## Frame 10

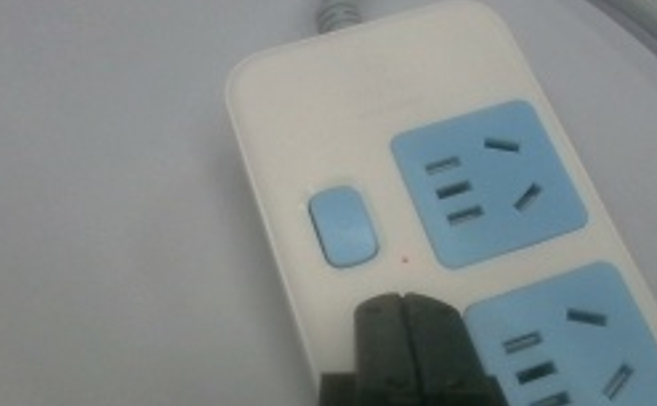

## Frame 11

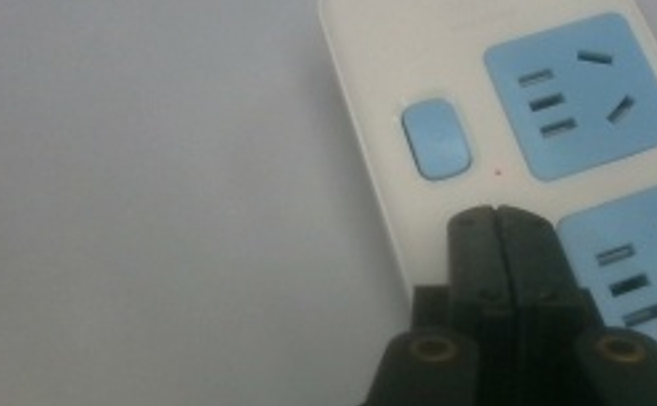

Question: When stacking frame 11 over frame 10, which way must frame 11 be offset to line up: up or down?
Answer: down

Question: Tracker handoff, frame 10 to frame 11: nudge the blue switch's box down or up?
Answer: up

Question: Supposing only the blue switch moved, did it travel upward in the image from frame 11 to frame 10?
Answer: no

